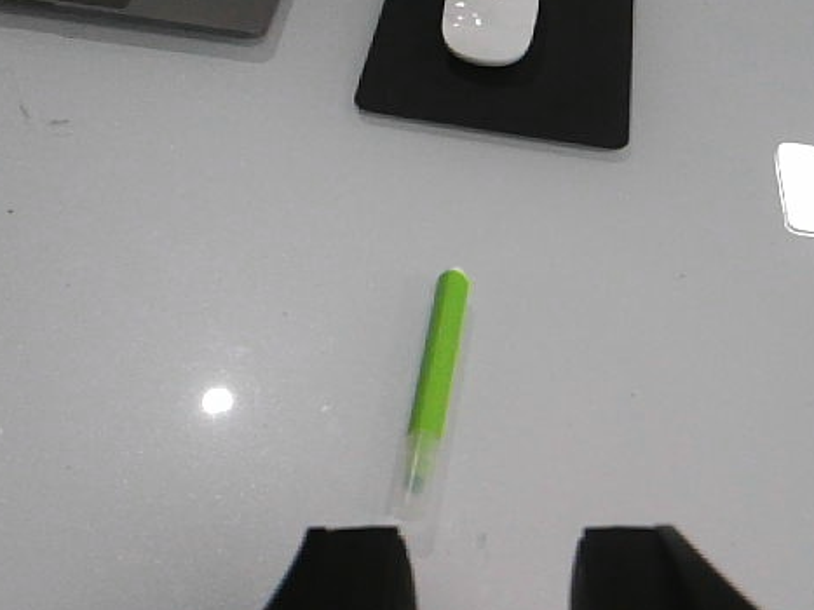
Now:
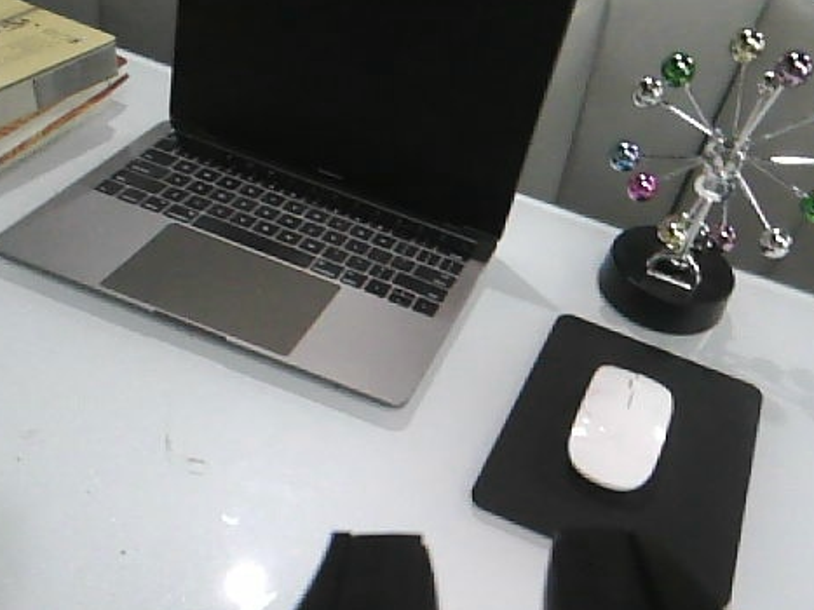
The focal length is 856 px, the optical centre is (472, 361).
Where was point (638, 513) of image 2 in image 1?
[529, 86]
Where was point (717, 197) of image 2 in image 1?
out of view
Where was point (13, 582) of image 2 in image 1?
out of view
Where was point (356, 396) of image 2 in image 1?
[211, 36]
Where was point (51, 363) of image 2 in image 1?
out of view
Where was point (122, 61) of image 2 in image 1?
out of view
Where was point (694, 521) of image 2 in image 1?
[582, 82]
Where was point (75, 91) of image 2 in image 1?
out of view
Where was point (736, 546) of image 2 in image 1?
[626, 94]
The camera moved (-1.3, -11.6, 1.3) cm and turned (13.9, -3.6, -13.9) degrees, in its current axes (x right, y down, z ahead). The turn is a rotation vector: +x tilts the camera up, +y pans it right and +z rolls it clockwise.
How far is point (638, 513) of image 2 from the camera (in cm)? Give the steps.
In image 1: (529, 86)
Lens distortion: small
With the camera's turn undone = (529, 86) rotated by (-13.9, 3.6, 13.9) degrees = (617, 326)
Disparity in y = 326 − 513 = -187 px
Pixels from centre = 326 − 361 = -35 px
Depth = (focal length × move down − pixels from centre × move ahead) / disparity = (856 × (-11.6) − (-35) × 1.3) / (-187) = (-9929.6 − (-45.5)) / (-187) = -9884.1 / (-187) = 52.9 cm
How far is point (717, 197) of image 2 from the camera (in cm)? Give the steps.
In image 1: out of view, so can't triangulate
Depth by eye ≈ 60.8 cm
